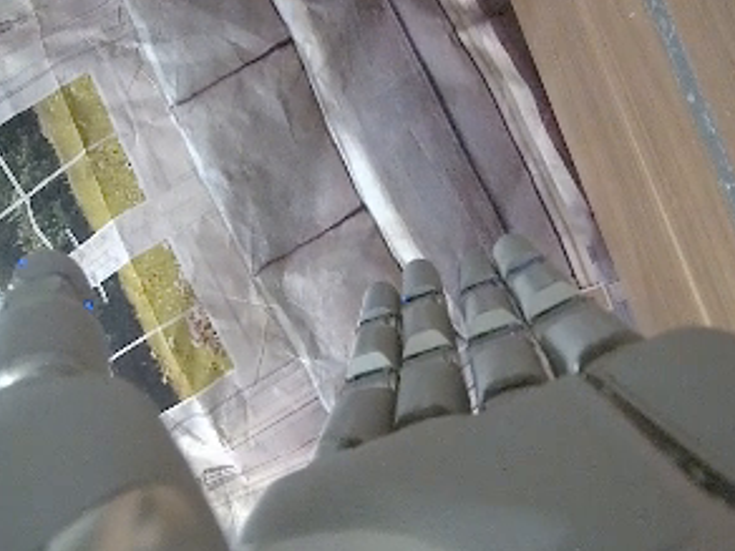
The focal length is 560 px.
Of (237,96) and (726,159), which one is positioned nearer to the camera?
(726,159)

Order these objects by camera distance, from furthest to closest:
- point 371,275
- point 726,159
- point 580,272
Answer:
point 371,275 > point 580,272 > point 726,159

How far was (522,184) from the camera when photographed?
0.58m

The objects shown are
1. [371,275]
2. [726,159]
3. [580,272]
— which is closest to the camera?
[726,159]

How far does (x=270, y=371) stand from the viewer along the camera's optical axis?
600mm

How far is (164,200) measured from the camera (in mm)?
575

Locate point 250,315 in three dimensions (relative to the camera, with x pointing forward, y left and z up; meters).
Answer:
(0.596, 0.125, -0.040)

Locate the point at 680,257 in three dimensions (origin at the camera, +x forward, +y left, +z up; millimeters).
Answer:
(371, -206, 10)

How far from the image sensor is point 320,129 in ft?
2.01

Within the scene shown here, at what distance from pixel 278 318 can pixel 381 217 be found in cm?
15.0

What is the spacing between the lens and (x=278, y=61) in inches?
23.43

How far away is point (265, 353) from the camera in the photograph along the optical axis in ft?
1.97

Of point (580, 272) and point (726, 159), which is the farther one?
point (580, 272)

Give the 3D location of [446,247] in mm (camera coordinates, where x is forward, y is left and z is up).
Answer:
(586, -83, 26)

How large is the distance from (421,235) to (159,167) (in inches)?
10.99

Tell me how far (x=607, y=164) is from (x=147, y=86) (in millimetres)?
461

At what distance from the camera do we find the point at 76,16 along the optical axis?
2.051 ft

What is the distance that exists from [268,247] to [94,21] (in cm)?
30.0

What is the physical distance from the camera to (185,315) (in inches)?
22.61

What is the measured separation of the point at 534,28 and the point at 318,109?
23.0cm

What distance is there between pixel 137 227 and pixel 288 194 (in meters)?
0.16

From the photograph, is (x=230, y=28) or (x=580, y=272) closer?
(x=580, y=272)

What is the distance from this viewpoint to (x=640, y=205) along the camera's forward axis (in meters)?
0.41
